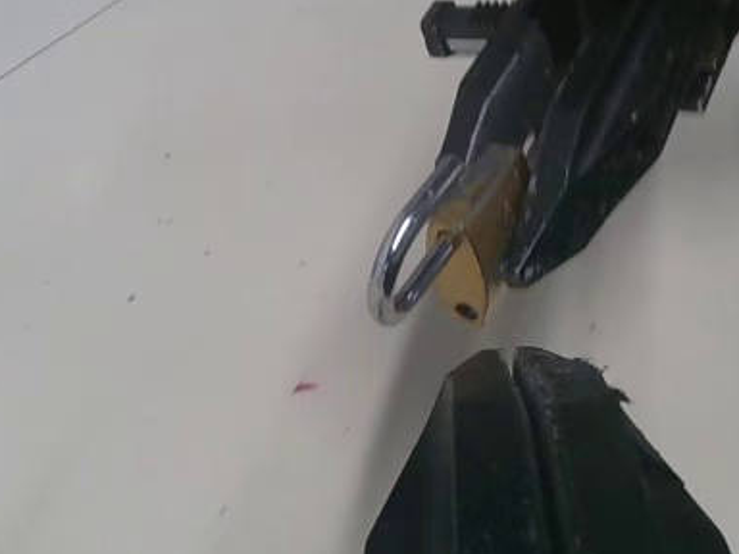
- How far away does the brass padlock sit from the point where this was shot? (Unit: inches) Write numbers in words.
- five inches
